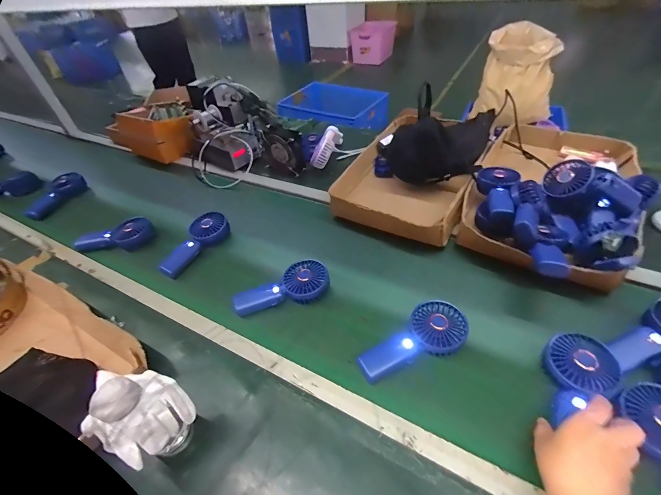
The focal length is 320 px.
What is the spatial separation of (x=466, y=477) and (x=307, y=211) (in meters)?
0.59

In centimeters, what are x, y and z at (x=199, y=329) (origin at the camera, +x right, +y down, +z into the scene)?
(-23.1, 14.5, 55.7)

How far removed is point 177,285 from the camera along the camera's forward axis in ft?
2.12

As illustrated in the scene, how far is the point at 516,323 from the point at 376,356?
11.62 inches

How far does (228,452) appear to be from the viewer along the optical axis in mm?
429

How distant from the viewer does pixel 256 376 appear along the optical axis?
0.49 m

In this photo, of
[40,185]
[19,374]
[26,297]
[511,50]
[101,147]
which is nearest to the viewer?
[19,374]

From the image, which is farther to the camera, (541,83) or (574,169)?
(541,83)

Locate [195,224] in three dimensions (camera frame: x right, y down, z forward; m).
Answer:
(-0.309, -0.053, 0.722)

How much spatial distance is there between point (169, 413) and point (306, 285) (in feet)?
0.94

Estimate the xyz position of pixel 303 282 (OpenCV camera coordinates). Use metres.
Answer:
(-0.051, 0.065, 0.586)

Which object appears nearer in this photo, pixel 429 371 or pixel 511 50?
pixel 429 371

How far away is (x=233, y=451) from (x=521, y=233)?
0.57 meters

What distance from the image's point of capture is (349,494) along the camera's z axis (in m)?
0.38

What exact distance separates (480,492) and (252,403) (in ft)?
1.02

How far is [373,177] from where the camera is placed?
34.60 inches

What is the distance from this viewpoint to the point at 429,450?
1.348 feet

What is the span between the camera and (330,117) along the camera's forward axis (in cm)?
191.3

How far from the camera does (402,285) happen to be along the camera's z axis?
671mm

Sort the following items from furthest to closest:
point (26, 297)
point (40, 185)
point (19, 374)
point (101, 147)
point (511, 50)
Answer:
1. point (511, 50)
2. point (101, 147)
3. point (40, 185)
4. point (26, 297)
5. point (19, 374)

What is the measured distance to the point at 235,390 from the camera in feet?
1.58

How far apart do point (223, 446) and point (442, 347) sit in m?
0.34
